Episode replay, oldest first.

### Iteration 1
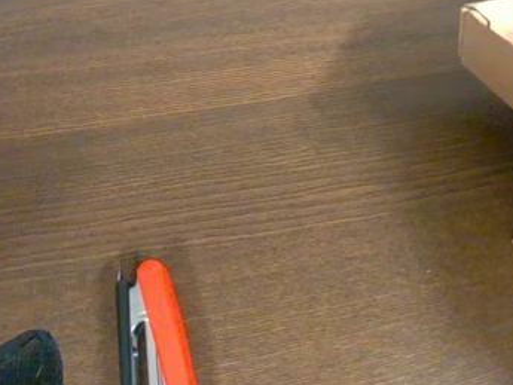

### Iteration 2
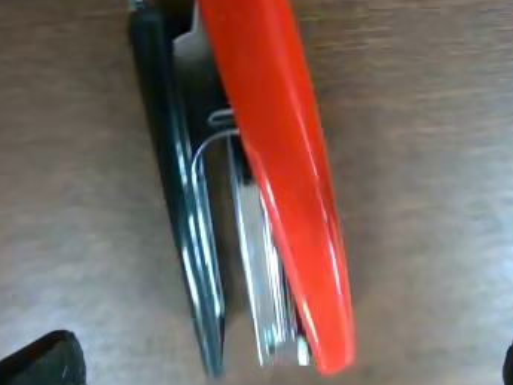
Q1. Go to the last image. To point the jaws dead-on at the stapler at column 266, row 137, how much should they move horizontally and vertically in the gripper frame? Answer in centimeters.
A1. left by 0.5 centimetres, up by 3.9 centimetres

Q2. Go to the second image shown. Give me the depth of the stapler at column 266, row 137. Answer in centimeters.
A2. 9.3 centimetres

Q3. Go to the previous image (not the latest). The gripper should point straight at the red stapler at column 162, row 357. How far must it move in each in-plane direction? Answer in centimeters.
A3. left by 7.6 centimetres, down by 13.6 centimetres

